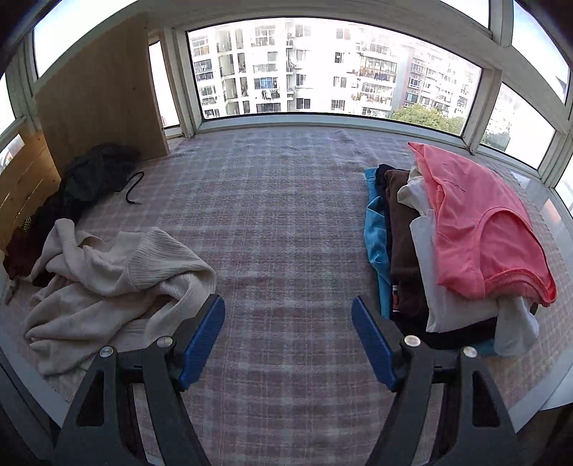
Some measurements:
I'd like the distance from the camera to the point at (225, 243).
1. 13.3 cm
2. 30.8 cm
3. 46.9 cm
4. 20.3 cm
2.
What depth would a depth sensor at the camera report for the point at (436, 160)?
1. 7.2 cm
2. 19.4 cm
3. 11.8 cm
2.
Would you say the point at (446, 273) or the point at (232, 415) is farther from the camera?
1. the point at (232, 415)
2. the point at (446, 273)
1.
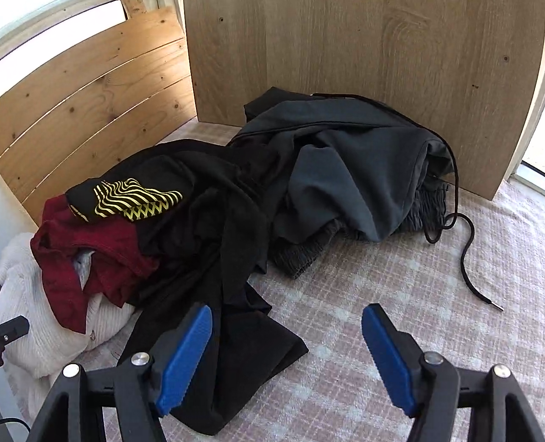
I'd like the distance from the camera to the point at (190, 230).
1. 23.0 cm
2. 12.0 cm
1.
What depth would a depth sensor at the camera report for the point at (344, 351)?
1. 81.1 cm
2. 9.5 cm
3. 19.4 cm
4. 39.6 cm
3.
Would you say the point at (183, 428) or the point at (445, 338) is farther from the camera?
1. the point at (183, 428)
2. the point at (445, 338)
2.
